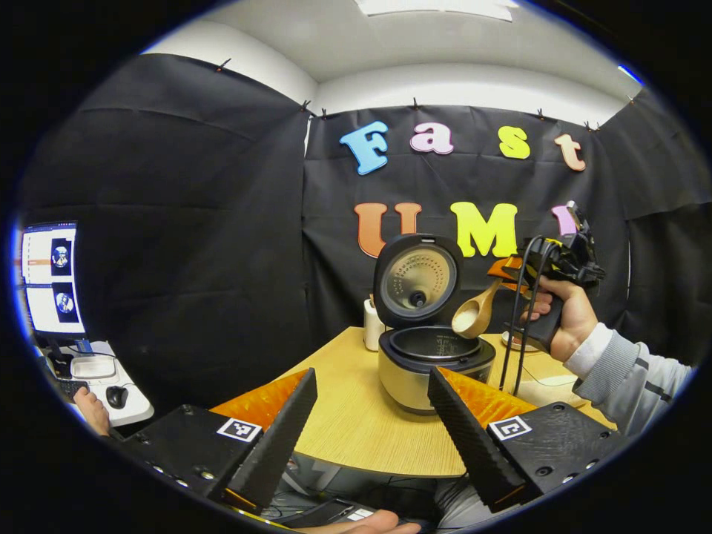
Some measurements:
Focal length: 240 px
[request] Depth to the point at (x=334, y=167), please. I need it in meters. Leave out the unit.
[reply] 1.115
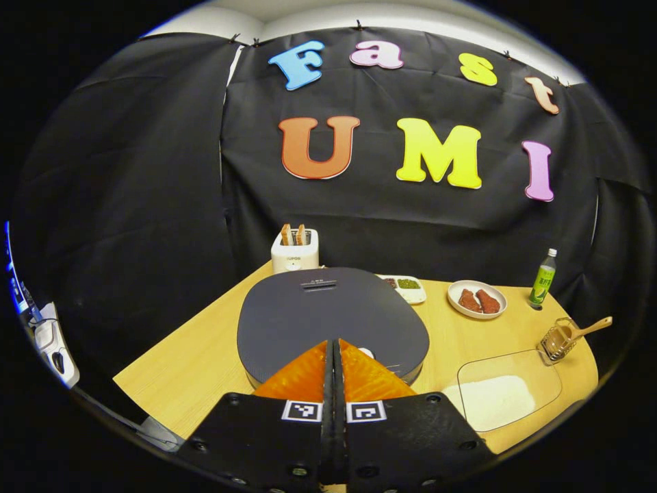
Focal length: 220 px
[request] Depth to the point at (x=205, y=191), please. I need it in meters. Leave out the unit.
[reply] 0.768
